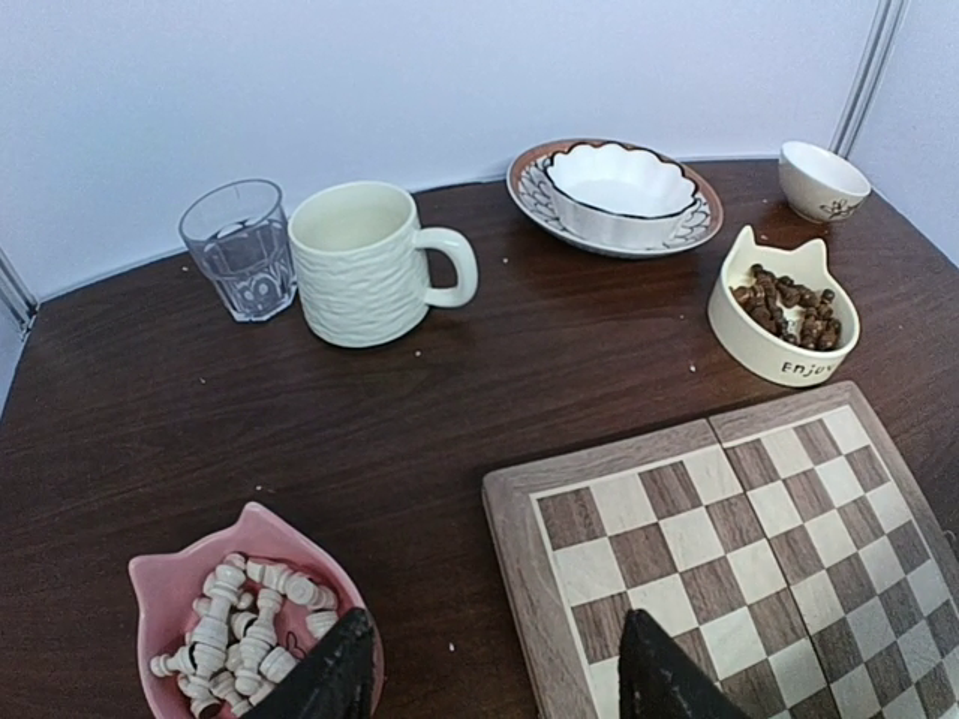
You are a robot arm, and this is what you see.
1. Can you confirm the jaws are lined up with the patterned plate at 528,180 to within 1 in?
no
2. Estimate the distance between the fingertips and the small bowl at 790,366. [inches] Round it.
approximately 13 in
3. How far must the jaws travel forward to reach the level of the patterned plate, in inches? Round it.
approximately 17 in
4. Need the left-right offset of the pink bowl at 168,580 wrt the fingertips. [inches] Round it.
7 in left
